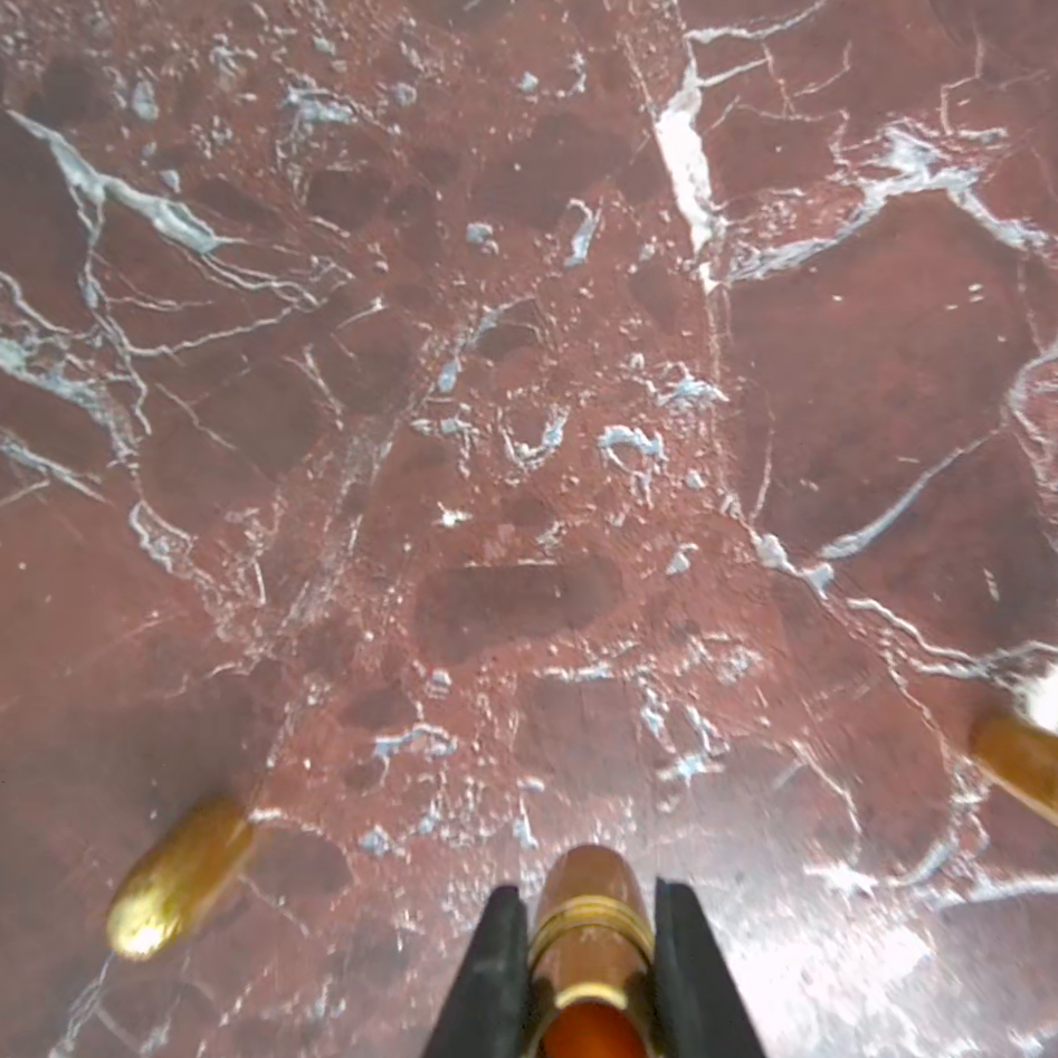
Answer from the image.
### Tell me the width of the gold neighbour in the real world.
18 mm

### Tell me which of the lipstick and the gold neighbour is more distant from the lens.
the gold neighbour

